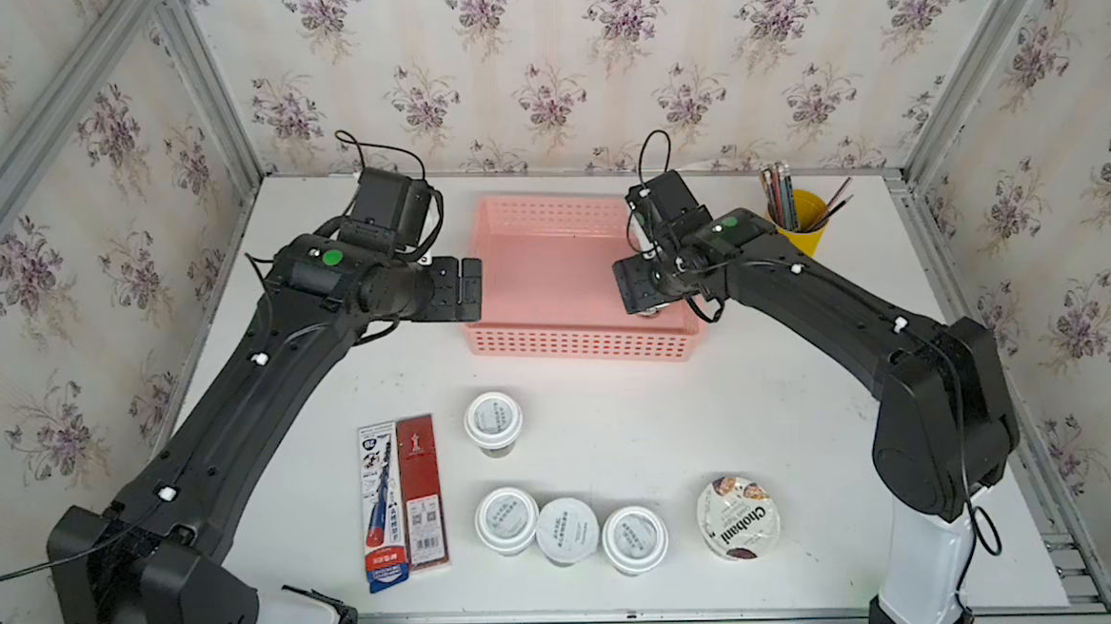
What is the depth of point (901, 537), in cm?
59.8
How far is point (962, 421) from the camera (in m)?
0.522
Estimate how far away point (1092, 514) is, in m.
0.899
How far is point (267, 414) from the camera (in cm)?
46.1
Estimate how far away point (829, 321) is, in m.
0.560
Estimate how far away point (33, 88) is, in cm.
76.0
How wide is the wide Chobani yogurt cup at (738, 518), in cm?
10.3
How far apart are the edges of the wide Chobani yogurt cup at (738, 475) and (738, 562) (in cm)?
9.6
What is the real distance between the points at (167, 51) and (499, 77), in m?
0.486
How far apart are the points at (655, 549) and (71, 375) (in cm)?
70.2
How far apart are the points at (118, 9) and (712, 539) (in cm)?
96.5
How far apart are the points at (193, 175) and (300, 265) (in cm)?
68.2
